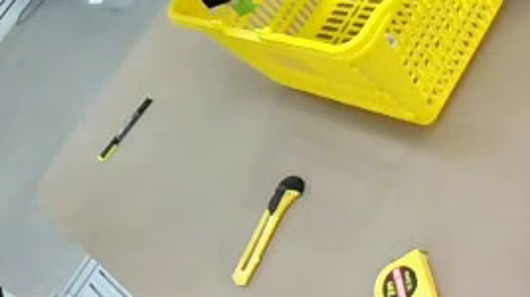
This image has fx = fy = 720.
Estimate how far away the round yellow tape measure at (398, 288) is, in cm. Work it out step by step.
True size ≈ 6.1 cm
Edge pixels: (374, 296), (433, 278)
Size in the image = sqrt((433 - 374)^2 + (296 - 278)^2) = 62 px
Distance = focal length * true size / size in the image = 720 * 6.1 / 62 = 70.8 cm
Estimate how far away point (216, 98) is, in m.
1.061
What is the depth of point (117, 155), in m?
1.138
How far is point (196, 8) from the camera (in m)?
0.894
